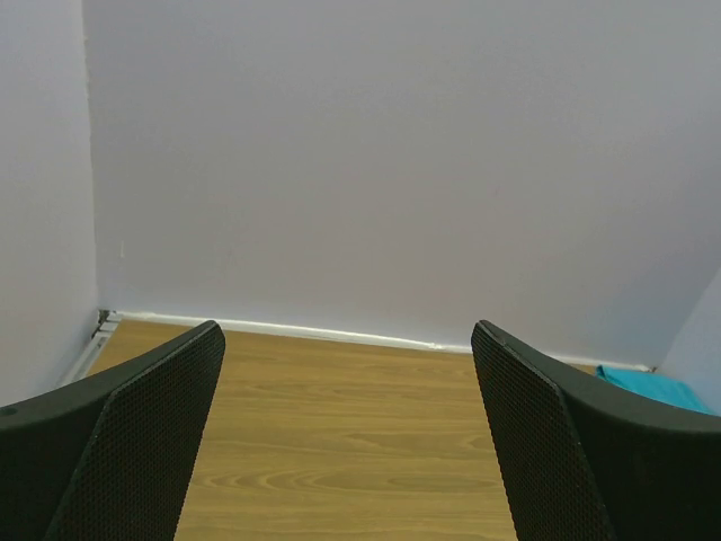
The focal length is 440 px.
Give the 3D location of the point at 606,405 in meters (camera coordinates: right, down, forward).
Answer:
(0.043, 0.023, 0.077)

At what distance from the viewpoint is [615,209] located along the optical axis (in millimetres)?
816

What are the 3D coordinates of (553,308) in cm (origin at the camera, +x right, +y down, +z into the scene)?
(39.1, 6.6, 90.4)

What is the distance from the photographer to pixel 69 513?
73 mm

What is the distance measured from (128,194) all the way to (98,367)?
268 millimetres

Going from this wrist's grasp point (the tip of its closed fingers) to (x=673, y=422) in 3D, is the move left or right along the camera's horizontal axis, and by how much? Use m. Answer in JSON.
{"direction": "right", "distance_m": 0.053}

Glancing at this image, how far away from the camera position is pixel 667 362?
1007mm

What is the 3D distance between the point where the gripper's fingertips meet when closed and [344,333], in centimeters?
70.7

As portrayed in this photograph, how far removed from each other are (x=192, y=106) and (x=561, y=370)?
676 millimetres

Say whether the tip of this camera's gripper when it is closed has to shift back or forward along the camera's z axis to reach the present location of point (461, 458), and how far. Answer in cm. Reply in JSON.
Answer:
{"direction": "forward", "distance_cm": 47.3}

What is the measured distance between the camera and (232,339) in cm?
75.7

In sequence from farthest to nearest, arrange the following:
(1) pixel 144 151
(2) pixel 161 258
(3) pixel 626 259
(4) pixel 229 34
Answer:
(3) pixel 626 259 → (2) pixel 161 258 → (1) pixel 144 151 → (4) pixel 229 34

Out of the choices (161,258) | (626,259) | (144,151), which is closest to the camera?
(144,151)

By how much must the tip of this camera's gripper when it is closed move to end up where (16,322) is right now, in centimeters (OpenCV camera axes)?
(-40.3, 3.7, 36.5)

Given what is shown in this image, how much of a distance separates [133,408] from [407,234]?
0.711m

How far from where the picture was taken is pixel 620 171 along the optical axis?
30.72 inches

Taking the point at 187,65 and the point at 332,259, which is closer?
the point at 187,65

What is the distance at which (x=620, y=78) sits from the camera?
0.697 m

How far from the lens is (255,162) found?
0.693m

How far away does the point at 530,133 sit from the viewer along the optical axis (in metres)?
0.726

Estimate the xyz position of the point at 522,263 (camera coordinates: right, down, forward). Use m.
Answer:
(0.304, -0.024, 0.845)

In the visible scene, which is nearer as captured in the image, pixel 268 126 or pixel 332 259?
pixel 268 126

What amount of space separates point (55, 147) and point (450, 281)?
648mm

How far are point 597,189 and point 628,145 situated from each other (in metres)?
0.086

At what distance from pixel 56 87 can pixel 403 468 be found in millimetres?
648

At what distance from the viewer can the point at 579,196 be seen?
795 millimetres

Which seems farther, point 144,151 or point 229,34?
point 144,151
